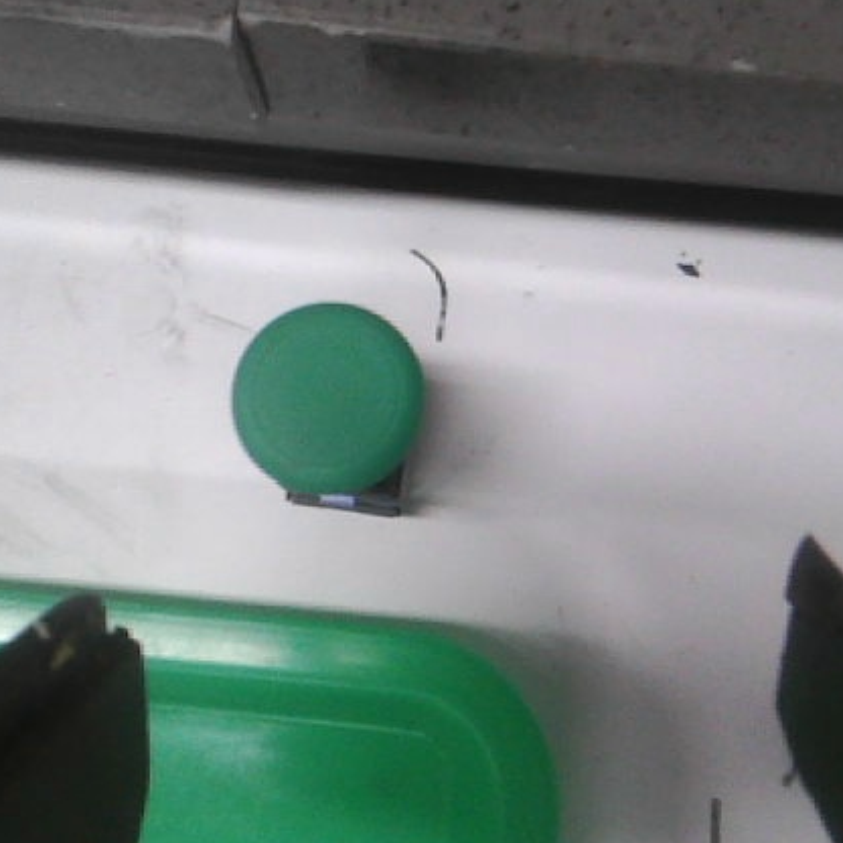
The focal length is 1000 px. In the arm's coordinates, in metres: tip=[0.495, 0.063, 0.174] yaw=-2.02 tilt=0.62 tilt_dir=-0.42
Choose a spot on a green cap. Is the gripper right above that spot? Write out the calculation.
Green cap: at (327, 379)
Where the gripper would land: (471, 658)
Gap right in the image ≈ -0.026 m
Gap up in the image ≈ 0.053 m
Image right, in the arm's axes = (cos(yaw), sin(yaw)) = (cos(-2.02), sin(-2.02)) = (-0.434, -0.901)
Image up, in the arm's axes = (-sin(yaw), cos(yaw)) = (0.901, -0.434)
Move = gap right * image right + gap up * image up = -0.026 * (-0.434, -0.901) + 0.053 * (0.901, -0.434) = (0.059, 0.000) m
Goal = tip + move = (0.495, 0.063) + (0.059, 0.000) = (0.554, 0.063) m
Length of the move = sqrt(0.059^2 + 0.000^2) = 0.059 m
Lined up (within 0.02 m)? 0.059 >= 0.02, so no
